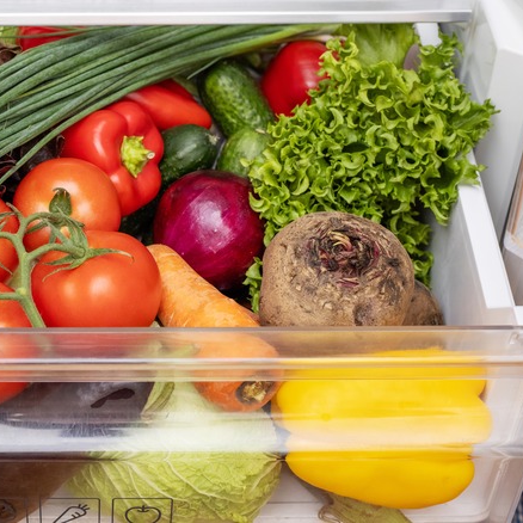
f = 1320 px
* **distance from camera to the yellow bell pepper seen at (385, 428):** 0.696 metres
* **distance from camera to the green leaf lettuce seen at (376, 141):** 0.821 metres
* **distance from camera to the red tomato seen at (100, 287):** 0.738 metres
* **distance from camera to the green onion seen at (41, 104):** 0.817 metres
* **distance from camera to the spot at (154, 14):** 0.824 metres
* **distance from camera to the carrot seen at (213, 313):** 0.787 metres
